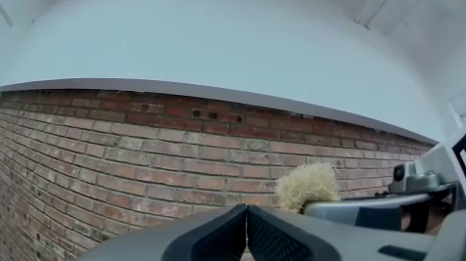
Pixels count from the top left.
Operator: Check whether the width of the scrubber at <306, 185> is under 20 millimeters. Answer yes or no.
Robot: No.
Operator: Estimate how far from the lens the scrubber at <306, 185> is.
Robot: 111 millimeters.
